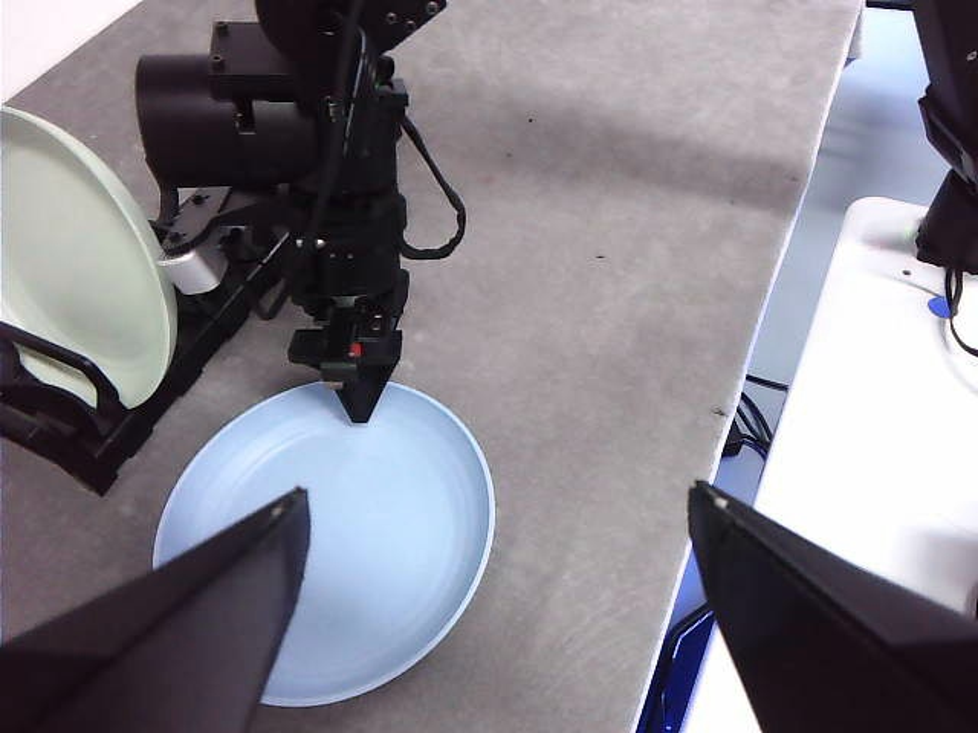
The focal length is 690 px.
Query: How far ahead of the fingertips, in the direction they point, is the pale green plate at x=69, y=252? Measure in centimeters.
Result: That'd be 33.6 cm.
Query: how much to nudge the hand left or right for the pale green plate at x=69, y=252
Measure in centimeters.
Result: About 28.0 cm left, I think.
